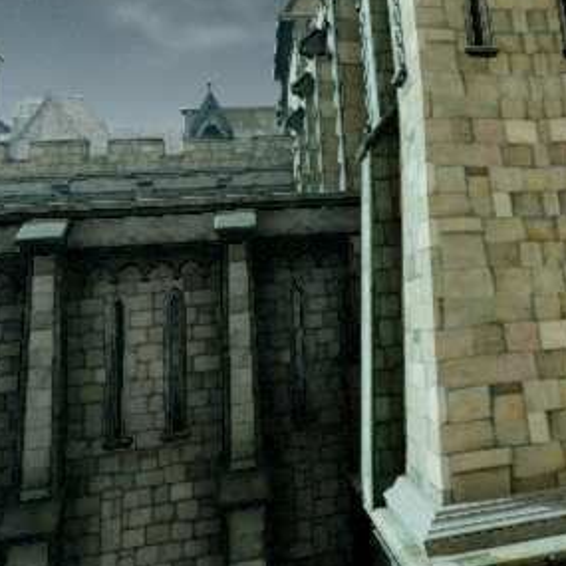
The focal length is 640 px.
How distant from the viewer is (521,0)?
8803mm

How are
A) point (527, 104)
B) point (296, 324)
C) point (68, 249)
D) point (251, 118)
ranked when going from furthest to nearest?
point (251, 118)
point (296, 324)
point (68, 249)
point (527, 104)

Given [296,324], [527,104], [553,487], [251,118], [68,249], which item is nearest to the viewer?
[553,487]

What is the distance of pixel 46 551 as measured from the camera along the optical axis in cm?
1152

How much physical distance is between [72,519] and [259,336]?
13.4ft

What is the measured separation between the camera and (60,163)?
2802 centimetres

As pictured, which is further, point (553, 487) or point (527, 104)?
point (527, 104)

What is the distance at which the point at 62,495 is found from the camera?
39.0 feet

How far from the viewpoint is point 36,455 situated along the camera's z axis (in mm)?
11910

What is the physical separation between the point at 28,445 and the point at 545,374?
837 centimetres

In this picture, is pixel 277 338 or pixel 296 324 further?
pixel 296 324

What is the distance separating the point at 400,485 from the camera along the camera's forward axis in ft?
30.8

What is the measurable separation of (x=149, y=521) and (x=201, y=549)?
3.26ft

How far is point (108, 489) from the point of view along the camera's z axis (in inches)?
486

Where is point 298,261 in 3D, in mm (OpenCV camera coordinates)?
(385, -492, 12738)

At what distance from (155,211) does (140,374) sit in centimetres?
291

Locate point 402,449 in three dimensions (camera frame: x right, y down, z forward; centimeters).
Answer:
(183, 238, 978)

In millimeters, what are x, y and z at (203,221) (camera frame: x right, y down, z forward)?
(-1413, -1245, 12496)

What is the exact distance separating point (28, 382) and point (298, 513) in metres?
5.12

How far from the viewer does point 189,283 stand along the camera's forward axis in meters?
12.6

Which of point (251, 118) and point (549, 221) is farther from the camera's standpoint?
point (251, 118)

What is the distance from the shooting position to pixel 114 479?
12.4m

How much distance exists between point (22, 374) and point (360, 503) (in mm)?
5958
